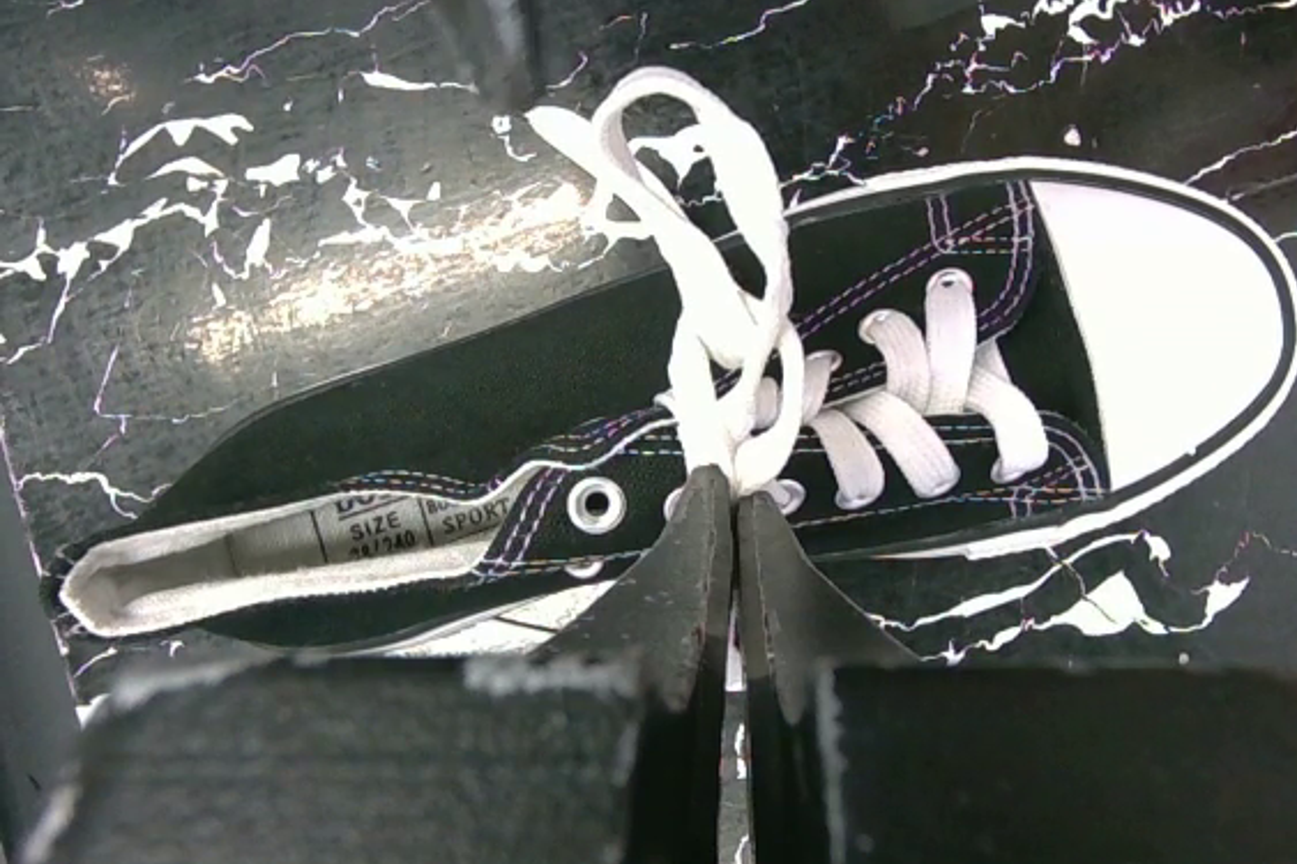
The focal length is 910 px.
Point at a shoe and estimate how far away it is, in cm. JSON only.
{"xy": [1021, 346], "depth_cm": 18.4}
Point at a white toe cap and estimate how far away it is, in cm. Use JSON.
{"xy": [1185, 314], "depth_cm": 18.8}
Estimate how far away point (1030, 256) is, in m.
0.19
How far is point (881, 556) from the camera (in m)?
0.20
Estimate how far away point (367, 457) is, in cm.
18.1
